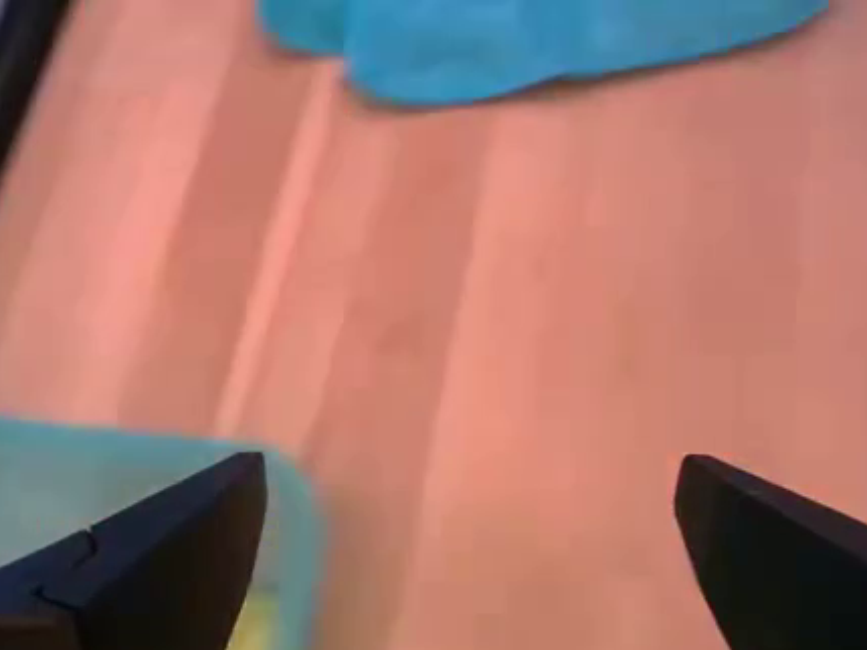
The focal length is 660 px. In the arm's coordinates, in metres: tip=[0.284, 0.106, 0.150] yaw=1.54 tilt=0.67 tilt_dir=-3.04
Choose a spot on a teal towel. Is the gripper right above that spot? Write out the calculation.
Teal towel: pixel (437, 51)
Spot straight below the gripper: (483, 540)
Gap right in the image: about -0.014 m
Gap up in the image: about 0.236 m
Image right, in the arm's axes = (cos(yaw), sin(yaw)) = (cos(1.54), sin(1.54)) = (0.031, 1.000)
Image up, in the arm's axes = (-sin(yaw), cos(yaw)) = (-1.000, 0.031)
Move = gap right * image right + gap up * image up = -0.014 * (0.031, 1.000) + 0.236 * (-1.000, 0.031) = (-0.236, -0.007) m
Goal = tip + move = (0.284, 0.106) + (-0.236, -0.007) = (0.048, 0.099) m
Length of the move = sqrt((-0.236)^2 + (-0.007)^2) = 0.236 m
Lined up (within 0.02 m)? 0.236 >= 0.02, so no
